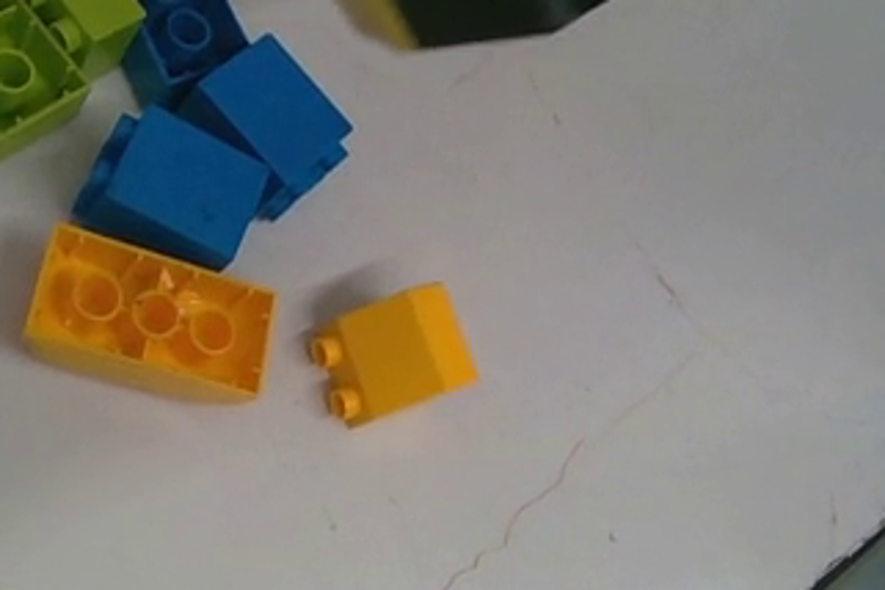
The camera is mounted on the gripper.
Query: In image pixel coordinates, with x growing rightward, does the yellow brick at <395, 351> have a larger x value than the blue brick at <169, 191>?
A: yes
B: no
Result: A
Query: If motion from the yellow brick at <395, 351>'s position to the blue brick at <169, 191>'s position continued one more equal step, would it end up to the right or left of the blue brick at <169, 191>?
A: right
B: left
Result: B
Query: Picture a shutter sliding down over the image from the top. Which gets covered first: the blue brick at <169, 191> or the yellow brick at <395, 351>?
A: the yellow brick
B: the blue brick
Result: B
